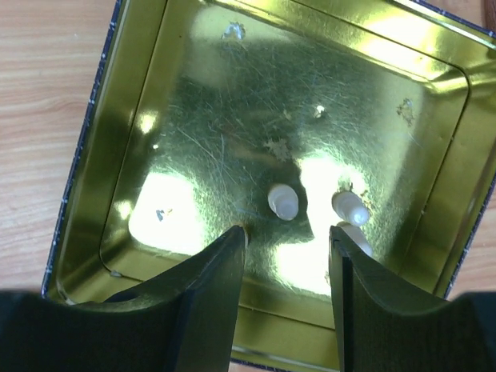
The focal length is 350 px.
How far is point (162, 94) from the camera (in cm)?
17.6
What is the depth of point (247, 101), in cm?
18.2
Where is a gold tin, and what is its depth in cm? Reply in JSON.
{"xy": [325, 96], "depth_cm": 18.6}
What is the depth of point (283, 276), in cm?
20.1
